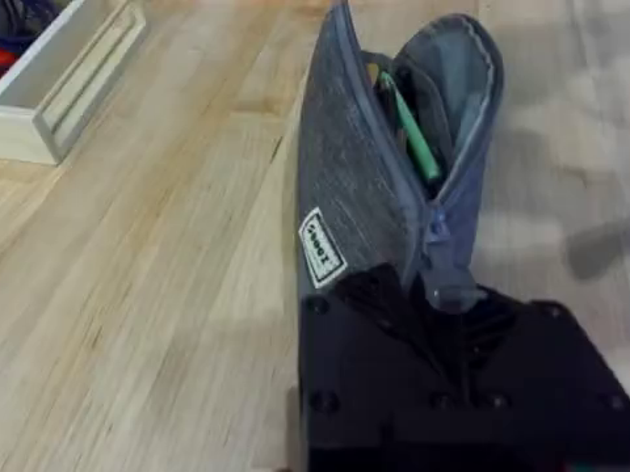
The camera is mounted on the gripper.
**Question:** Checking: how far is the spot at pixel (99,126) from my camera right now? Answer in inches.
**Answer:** 13.8 inches, roughly.

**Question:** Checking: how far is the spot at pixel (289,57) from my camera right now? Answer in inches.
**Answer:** 16.2 inches, roughly.

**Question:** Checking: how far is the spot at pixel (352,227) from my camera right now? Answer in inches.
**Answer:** 8.2 inches, roughly.

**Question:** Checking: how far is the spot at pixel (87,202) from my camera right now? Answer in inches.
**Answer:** 12.1 inches, roughly.

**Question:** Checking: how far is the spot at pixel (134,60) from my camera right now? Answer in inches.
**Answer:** 15.9 inches, roughly.

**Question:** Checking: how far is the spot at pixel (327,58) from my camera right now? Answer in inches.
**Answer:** 8.9 inches, roughly.

